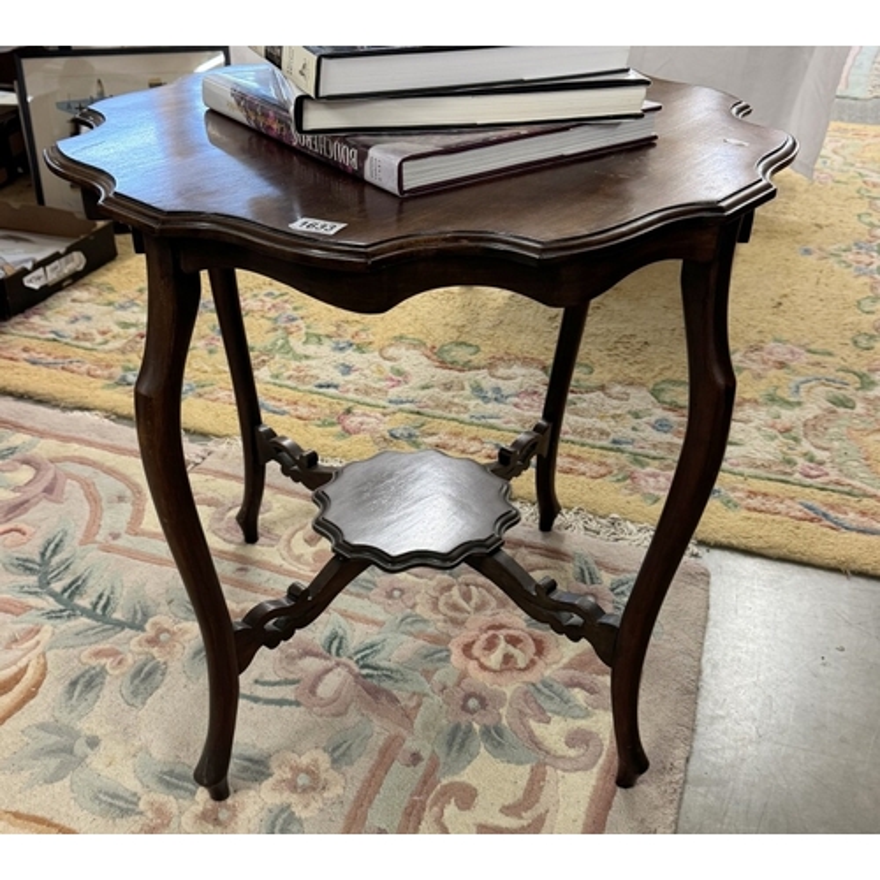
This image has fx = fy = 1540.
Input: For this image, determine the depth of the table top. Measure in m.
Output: ~1.25 m.
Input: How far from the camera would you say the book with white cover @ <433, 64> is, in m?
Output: ~1.31 m.
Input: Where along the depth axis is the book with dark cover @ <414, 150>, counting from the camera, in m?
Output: ~1.28 m.
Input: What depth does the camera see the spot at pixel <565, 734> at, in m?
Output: ~1.60 m.
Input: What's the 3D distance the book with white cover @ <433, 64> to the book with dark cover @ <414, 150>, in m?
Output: ~0.08 m.
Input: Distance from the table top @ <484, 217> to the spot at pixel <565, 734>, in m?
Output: ~0.61 m.
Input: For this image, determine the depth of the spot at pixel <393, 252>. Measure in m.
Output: ~1.21 m.
